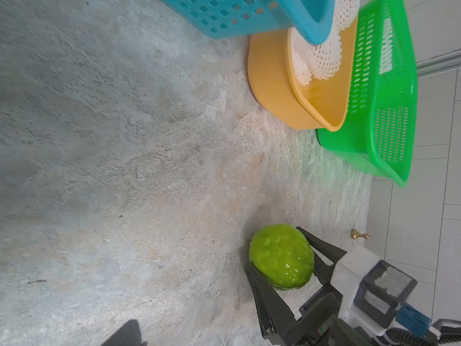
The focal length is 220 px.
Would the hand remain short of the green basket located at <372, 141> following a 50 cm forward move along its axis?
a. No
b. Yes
a
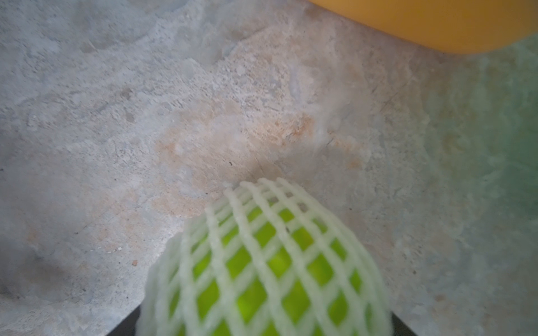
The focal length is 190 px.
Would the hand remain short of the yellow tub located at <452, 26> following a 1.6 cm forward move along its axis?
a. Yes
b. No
a
